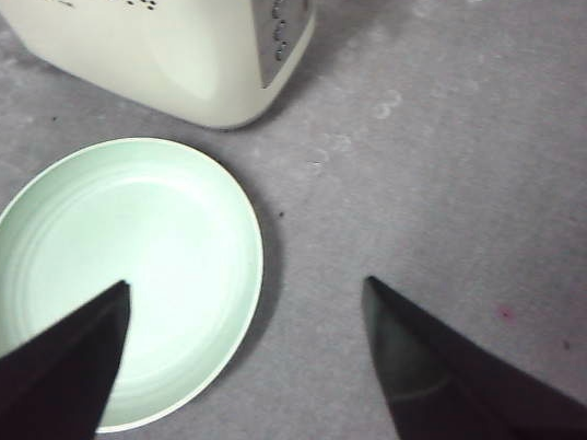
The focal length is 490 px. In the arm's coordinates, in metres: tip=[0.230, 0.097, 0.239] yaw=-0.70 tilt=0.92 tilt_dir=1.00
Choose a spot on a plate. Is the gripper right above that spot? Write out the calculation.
Plate: at (145, 212)
Spot straight below the gripper: (300, 400)
Gap right in the image ≈ -0.110 m
Gap up in the image ≈ 0.129 m
Image right, in the arm's axes = (cos(yaw), sin(yaw)) = (cos(-0.70), sin(-0.70)) = (0.765, -0.644)
Image up, in the arm's axes = (-sin(yaw), cos(yaw)) = (0.644, 0.765)
Move = gap right × image right + gap up × image up = -0.110 × (0.765, -0.644) + 0.129 × (0.644, 0.765) = (-0.001, 0.170) m
Goal = tip + move = (0.230, 0.097) + (-0.001, 0.170) = (0.229, 0.267) m
Length of the move = √((-0.001)² + 0.170²) = 0.170 m
Lined up (within 0.02 m)? 0.170 ≥ 0.02, so no
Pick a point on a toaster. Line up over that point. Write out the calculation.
Toaster: at (185, 18)
Spot straight below the gripper: (300, 400)
Gap right in the image ≈ -0.047 m
Gap up in the image ≈ 0.179 m
Image right, in the arm's axes = (cos(yaw), sin(yaw)) = (cos(-0.70), sin(-0.70)) = (0.765, -0.644)
Image up, in the arm's axes = (-sin(yaw), cos(yaw)) = (0.644, 0.765)
Move = gap right × image right + gap up × image up = -0.047 × (0.765, -0.644) + 0.179 × (0.644, 0.765) = (0.079, 0.167) m
Goal = tip + move = (0.230, 0.097) + (0.079, 0.167) = (0.309, 0.264) m
Length of the move = √(0.079² + 0.167²) = 0.185 m
Already lined up (within 0.02 m)? 0.185 ≥ 0.02, so no
